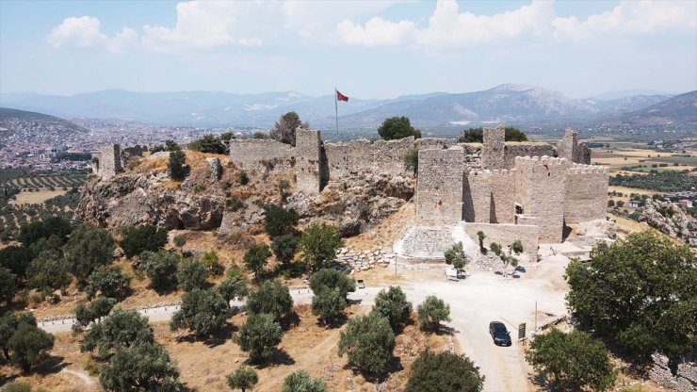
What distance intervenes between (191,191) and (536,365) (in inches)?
1409

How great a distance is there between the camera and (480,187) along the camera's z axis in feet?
129

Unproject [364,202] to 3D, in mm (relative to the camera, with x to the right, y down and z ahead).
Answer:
(1537, 571, 43625)

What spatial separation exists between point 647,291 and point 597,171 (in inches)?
692

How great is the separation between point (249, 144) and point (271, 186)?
16.7ft

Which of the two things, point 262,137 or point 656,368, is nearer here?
point 656,368

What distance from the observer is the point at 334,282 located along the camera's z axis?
3303 cm

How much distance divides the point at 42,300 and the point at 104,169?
51.4 ft

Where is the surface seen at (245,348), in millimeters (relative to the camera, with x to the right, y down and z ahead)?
(-5982, 8823, 27141)

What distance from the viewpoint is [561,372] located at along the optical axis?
2233cm

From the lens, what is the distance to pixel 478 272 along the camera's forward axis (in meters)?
35.3

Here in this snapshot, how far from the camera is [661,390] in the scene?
860 inches

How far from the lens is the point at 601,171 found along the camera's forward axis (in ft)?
127

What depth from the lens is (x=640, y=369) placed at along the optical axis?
2323 centimetres

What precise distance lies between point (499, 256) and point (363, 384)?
16.8 meters

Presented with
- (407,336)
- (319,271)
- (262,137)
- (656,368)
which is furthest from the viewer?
(262,137)

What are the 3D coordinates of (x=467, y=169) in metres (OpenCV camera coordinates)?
(10.39, -2.34, 40.81)

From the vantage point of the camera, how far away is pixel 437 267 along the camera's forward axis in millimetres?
36500

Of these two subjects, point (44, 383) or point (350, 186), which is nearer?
point (44, 383)

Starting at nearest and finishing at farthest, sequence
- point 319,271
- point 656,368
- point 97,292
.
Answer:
point 656,368, point 319,271, point 97,292

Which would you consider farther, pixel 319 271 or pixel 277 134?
pixel 277 134

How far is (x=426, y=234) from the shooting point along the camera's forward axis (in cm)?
3844

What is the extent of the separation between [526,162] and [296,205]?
2104 centimetres
